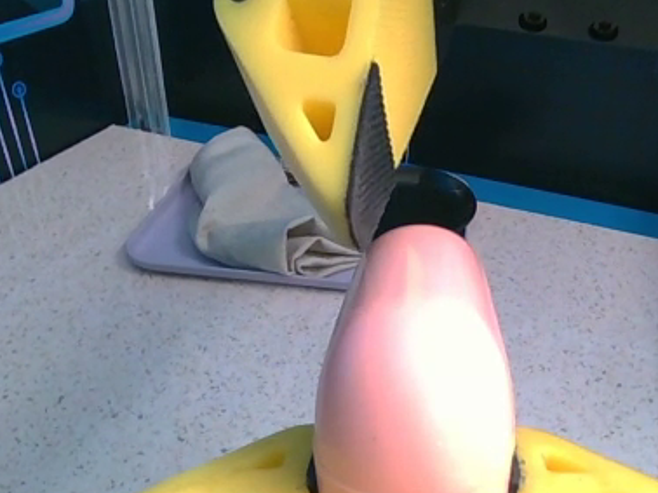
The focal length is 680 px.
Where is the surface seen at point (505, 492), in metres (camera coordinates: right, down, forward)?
(0.018, 0.025, 0.067)

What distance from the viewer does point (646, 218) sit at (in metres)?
0.704

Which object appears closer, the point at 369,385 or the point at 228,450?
the point at 369,385

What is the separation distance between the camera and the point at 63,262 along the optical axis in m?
0.637

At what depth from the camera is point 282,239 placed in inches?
22.41

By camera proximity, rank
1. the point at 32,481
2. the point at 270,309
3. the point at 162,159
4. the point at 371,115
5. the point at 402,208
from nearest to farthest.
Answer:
the point at 371,115 < the point at 32,481 < the point at 270,309 < the point at 402,208 < the point at 162,159

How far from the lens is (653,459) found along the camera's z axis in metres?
0.428

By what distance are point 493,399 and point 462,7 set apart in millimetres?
113

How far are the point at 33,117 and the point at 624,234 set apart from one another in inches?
25.66

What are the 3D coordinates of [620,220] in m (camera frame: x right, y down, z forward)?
(0.316, -0.028, 0.702)

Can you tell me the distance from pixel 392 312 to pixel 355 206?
0.027 meters

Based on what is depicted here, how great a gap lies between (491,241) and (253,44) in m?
0.581

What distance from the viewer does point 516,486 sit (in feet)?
0.231

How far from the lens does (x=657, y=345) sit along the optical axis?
0.519 metres

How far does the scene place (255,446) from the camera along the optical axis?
8.3 cm

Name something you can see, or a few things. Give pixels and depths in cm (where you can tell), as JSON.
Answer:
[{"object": "case", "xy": [416, 382], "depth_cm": 6.4}, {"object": "crumpled cloth", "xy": [260, 215]}]

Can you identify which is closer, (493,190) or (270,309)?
(270,309)

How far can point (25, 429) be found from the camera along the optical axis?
0.474 metres
